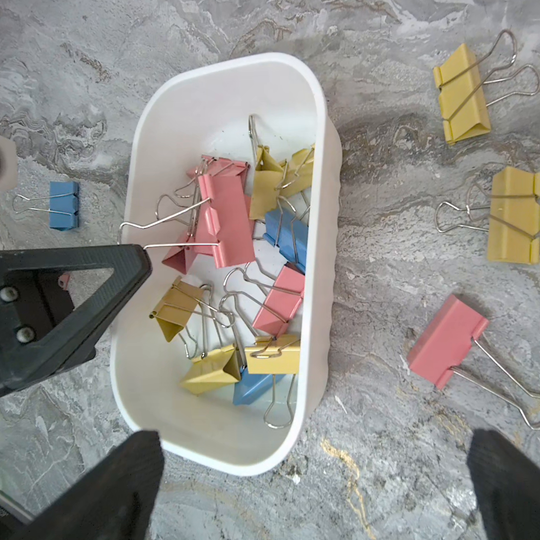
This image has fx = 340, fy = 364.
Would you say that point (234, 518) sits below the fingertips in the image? Yes.
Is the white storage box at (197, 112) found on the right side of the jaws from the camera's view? No
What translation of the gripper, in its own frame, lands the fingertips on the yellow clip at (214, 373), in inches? Shift 3 in to the left, 4 in down and 5 in forward.
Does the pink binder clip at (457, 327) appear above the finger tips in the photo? Yes.
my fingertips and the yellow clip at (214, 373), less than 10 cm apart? No
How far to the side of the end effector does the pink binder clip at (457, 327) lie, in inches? Just about 3 in to the right.
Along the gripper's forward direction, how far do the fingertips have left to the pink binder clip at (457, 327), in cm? Something like 10 cm.
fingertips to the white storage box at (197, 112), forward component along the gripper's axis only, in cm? It's 24 cm.
